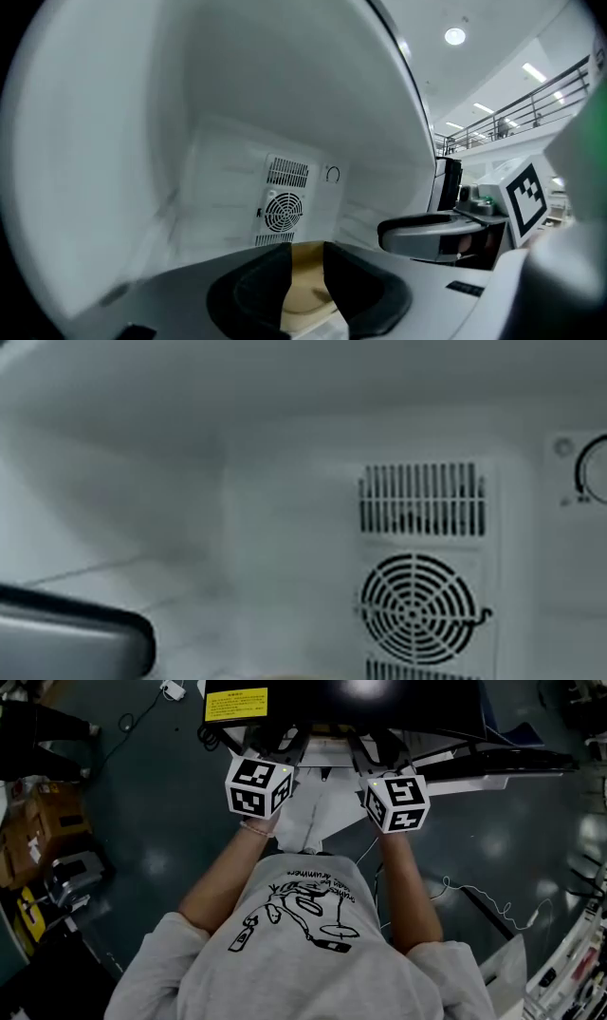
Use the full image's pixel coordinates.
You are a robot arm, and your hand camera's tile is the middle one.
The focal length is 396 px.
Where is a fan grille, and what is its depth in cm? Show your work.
Location: (428, 605)
Endpoints: (373, 567), (462, 654)
Apparent span = √((462 - 373)² + (654 - 567)²) = 124 px
Physical span ≈ 8.6 cm
Depth = focal length · physical span / apparent span = 396 · 8.6 / 124 = 27.5 cm
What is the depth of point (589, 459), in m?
0.203
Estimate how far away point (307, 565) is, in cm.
31.4
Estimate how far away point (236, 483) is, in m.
0.340
